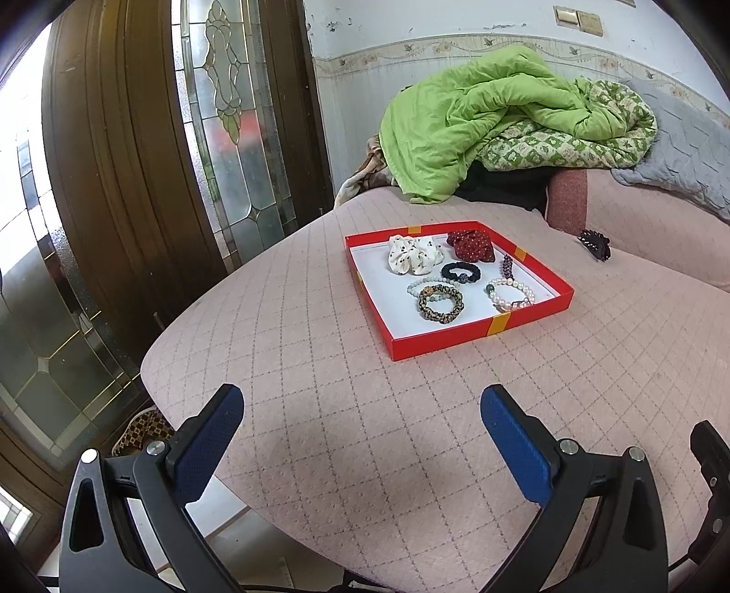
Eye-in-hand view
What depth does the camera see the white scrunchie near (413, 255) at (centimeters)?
approx. 37.3 cm

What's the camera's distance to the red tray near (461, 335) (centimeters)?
approx. 27.5 cm

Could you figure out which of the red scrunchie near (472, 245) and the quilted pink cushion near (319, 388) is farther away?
the red scrunchie

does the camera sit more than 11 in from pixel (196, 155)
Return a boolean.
true

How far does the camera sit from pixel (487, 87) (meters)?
approx. 0.510 m

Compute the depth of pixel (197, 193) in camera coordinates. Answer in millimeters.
approx. 666 mm

